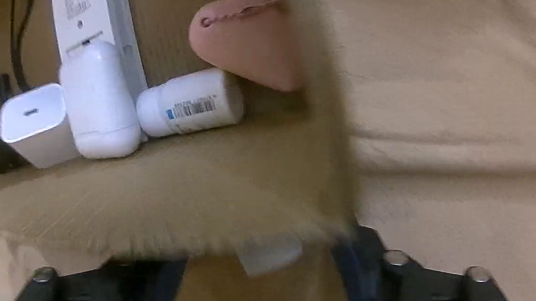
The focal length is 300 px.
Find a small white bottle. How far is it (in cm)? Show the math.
Location: (192, 104)
Edges: (183, 75), (196, 131)
Size in pixels = √((196 − 183)² + (131 − 75)²) = 57 px
Actual size ≈ 2.5 cm
Depth = focal length × actual size ÷ size in pixels = 300 × 2.5 ÷ 57 = 13.2 cm
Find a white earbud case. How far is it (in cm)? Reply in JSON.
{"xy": [100, 97], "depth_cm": 11.2}
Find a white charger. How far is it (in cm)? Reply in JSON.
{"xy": [33, 126], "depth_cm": 11.5}
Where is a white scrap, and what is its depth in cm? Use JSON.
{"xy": [268, 258], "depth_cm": 11.1}
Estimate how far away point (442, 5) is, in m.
0.113
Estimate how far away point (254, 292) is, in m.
0.123
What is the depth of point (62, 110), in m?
0.122
